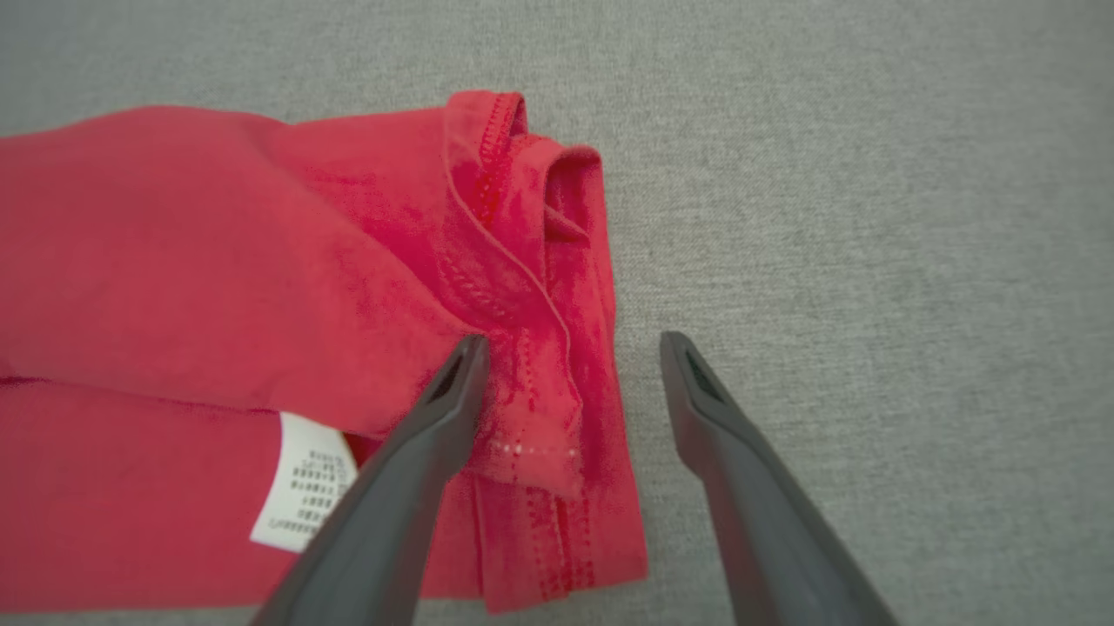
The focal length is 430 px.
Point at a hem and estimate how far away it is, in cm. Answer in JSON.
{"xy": [540, 260], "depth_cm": 10.4}
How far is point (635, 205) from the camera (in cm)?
12.5
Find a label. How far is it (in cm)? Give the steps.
Pixel: (301, 495)
Edge pixels: (292, 551), (323, 425)
Apparent size = √((323 - 292)² + (551 - 425)²) = 130 px
Real size ≈ 2.9 cm
Distance from the camera = focal length × real size / apparent size = 430 × 2.9 / 130 = 9.6 cm
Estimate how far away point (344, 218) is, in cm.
10.9
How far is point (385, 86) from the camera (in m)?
0.147
